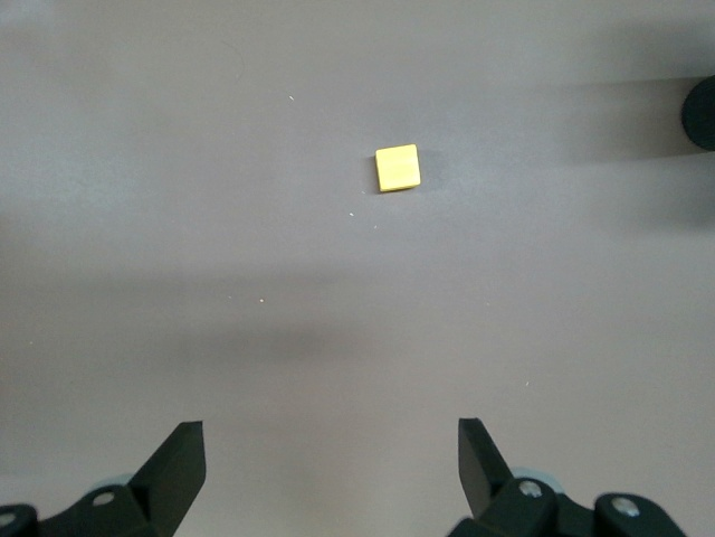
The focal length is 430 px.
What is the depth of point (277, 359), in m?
0.615
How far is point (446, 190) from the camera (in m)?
0.579
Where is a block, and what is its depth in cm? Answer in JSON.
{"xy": [398, 168], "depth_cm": 53.6}
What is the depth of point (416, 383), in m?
0.614
